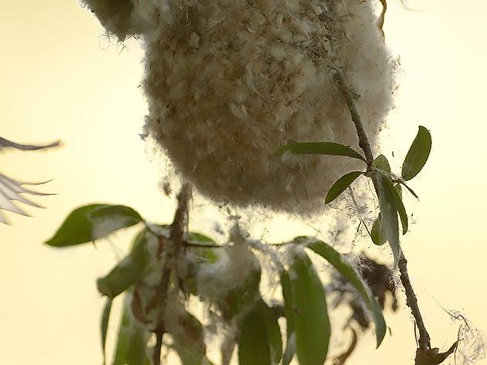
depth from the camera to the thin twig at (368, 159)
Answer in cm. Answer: 50.4
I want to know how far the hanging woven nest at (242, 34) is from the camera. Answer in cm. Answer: 51.3
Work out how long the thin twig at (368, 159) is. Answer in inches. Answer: 4.7
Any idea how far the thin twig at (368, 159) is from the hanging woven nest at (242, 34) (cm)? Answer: 7.2
